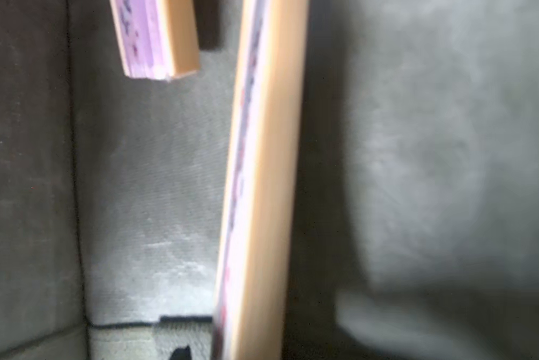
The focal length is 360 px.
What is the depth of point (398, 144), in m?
0.066
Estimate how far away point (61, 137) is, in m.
0.149
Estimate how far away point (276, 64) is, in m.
0.069
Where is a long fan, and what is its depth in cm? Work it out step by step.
Position in the image: (263, 177)
Endpoints: (228, 160), (296, 165)
Span in the image = sqrt((296 - 228)^2 + (165 - 160)^2) = 68 px
True span ≈ 1.4 cm
Depth = focal length * true span / span in the image = 360 * 1.4 / 68 = 7.4 cm
